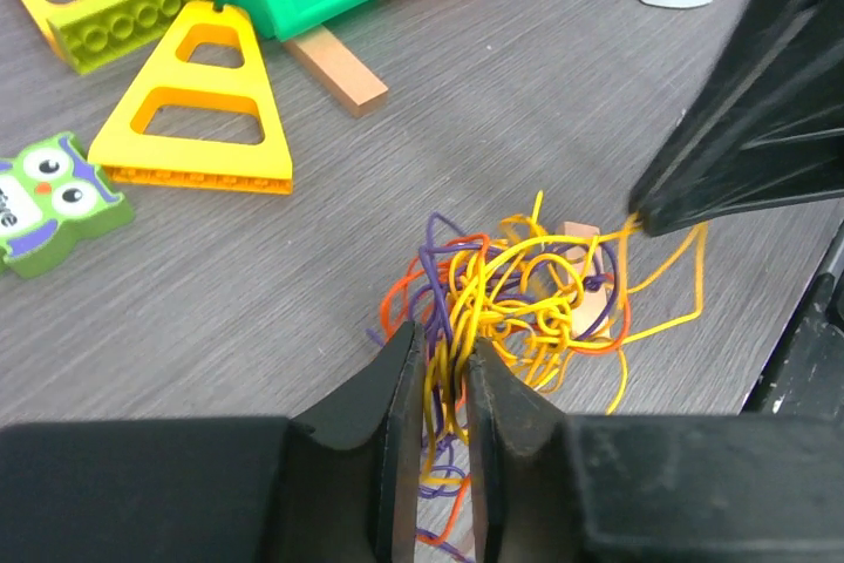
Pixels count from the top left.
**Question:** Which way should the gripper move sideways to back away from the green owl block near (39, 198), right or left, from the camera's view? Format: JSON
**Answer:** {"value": "right"}

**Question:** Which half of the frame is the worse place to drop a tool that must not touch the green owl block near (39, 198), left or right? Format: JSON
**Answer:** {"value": "left"}

